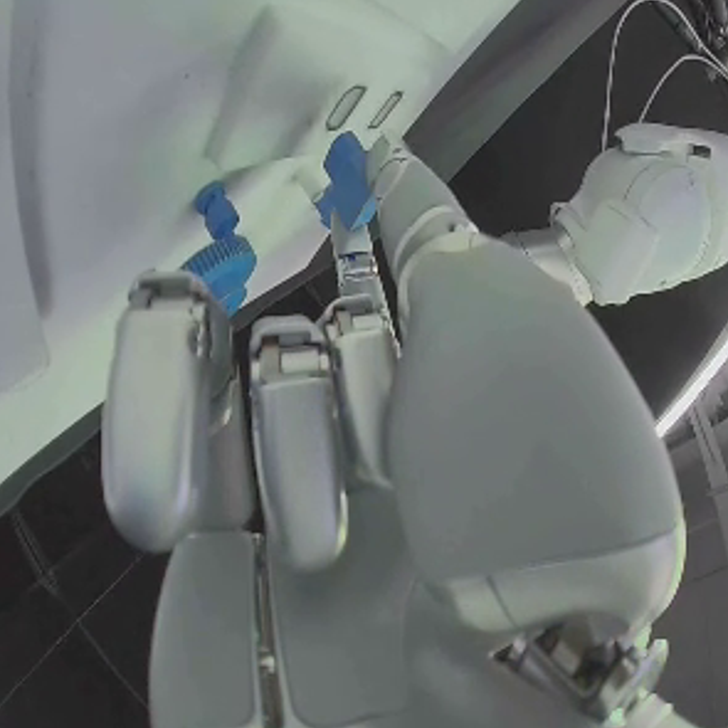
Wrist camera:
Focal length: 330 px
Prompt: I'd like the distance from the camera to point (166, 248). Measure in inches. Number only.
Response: 5.3

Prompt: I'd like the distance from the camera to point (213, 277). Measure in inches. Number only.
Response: 6.4

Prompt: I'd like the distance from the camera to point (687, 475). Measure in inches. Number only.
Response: 75.0

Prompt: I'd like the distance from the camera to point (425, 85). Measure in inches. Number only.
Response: 6.6

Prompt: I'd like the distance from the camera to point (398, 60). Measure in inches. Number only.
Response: 5.0

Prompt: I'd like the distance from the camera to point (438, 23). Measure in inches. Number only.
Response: 4.4

